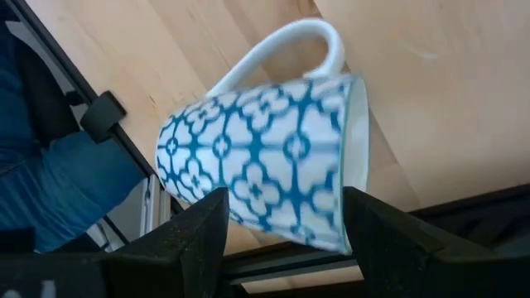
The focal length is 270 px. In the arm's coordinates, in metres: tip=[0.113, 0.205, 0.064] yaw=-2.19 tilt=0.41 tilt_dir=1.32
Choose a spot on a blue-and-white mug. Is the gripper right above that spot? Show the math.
Blue-and-white mug: pixel (269, 141)
Going straight down, the gripper lands at: (288, 196)
Error right in the image ~ -0.012 m
Error up in the image ~ 0.020 m
Image right, in the arm's axes = (cos(yaw), sin(yaw)) = (cos(-2.19), sin(-2.19)) = (-0.580, -0.814)
Image up, in the arm's axes = (-sin(yaw), cos(yaw)) = (0.814, -0.580)
Move = error right * image right + error up * image up = -0.012 * (-0.580, -0.814) + 0.020 * (0.814, -0.580) = (0.023, -0.002) m
Goal = tip + move = (0.113, 0.205) + (0.023, -0.002) = (0.136, 0.203) m
Distance to move = sqrt(0.023**2 + (-0.002)**2) = 0.023 m
Lined up (within 0.02 m)? 0.023 >= 0.02, so no
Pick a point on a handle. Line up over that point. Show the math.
Handle: pixel (308, 27)
Going straight down, the gripper lands at: (288, 196)
Error right in the image ~ -0.014 m, ignoring height (the point only appears right of the landing spot because of the viewpoint)
Error up in the image ~ 0.058 m
Image right, in the arm's axes = (cos(yaw), sin(yaw)) = (cos(-2.19), sin(-2.19)) = (-0.580, -0.814)
Image up, in the arm's axes = (-sin(yaw), cos(yaw)) = (0.814, -0.580)
Move = error right * image right + error up * image up = -0.014 * (-0.580, -0.814) + 0.058 * (0.814, -0.580) = (0.055, -0.022) m
Goal = tip + move = (0.113, 0.205) + (0.055, -0.022) = (0.168, 0.183) m
Distance to move = sqrt(0.055**2 + (-0.022)**2) = 0.059 m
Already lined up (within 0.02 m)? 0.059 >= 0.02, so no
